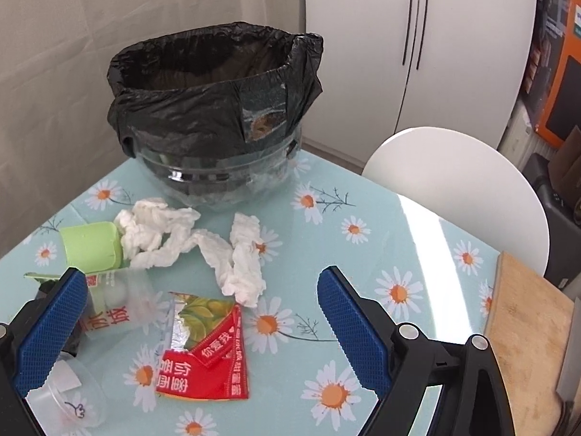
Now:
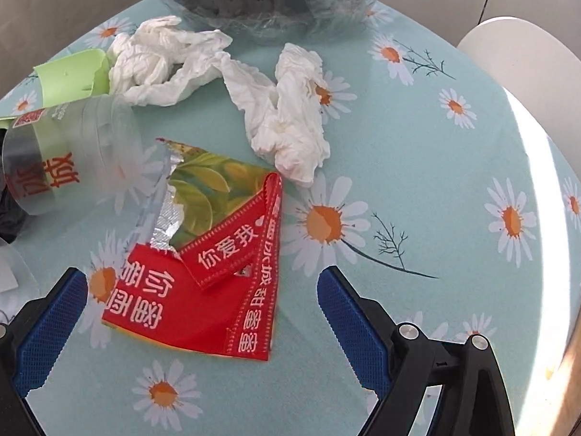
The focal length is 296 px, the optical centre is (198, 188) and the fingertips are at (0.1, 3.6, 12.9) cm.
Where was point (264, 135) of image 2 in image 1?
[228, 286]
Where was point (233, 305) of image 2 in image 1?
[224, 373]
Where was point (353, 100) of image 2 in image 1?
[280, 245]
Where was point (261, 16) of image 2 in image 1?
[218, 194]
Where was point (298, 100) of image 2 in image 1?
[245, 261]
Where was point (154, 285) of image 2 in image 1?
[179, 370]
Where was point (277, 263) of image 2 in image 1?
[244, 348]
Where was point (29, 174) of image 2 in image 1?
[96, 318]
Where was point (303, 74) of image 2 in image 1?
[247, 243]
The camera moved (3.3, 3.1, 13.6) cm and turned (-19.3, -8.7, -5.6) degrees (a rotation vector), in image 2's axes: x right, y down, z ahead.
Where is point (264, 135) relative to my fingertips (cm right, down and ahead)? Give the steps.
In image 1: (228, 286)
Lens distortion: too large to triangulate
Depth ~ 14.5 cm
Right of the camera = (x - centre x) * depth / focal length = (264 - 198) * 14.5 / 296 = 3.2 cm
Down from the camera = (y - centre y) * depth / focal length = (135 - 188) * 14.5 / 296 = -2.6 cm
From the fingertips = (right, down, depth) - fingertips = (3.2, -2.6, 14.5) - (0.1, 3.6, 12.9) = (3.1, -6.2, 1.6) cm
Is that point where the fingertips would close? no
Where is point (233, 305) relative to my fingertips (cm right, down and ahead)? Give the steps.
In image 1: (224, 373)
Lens distortion: too large to triangulate
Depth ~ 12.9 cm
Right of the camera ~ 1.6 cm
Down from the camera ~ 5.4 cm
From the fingertips = (right, down, depth) - fingertips = (1.6, 5.4, 12.9) - (0.1, 3.6, 12.9) = (1.5, 1.8, 0.0) cm
Is that point where the fingertips would close? maybe
